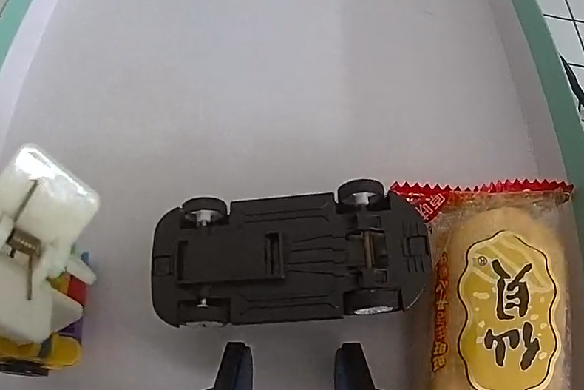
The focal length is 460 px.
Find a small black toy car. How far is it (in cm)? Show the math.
Pixel: (318, 254)
Edge pixels: (152, 271), (427, 240)
Span in pixels = √((427 − 152)² + (271 − 240)²) = 277 px
Physical span ≈ 7.5 cm
Distance from the camera = focal length × physical span ÷ span in pixels = 460 × 7.5 ÷ 277 = 12.5 cm
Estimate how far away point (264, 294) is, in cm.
11.5
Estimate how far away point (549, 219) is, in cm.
11.6
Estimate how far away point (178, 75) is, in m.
0.175
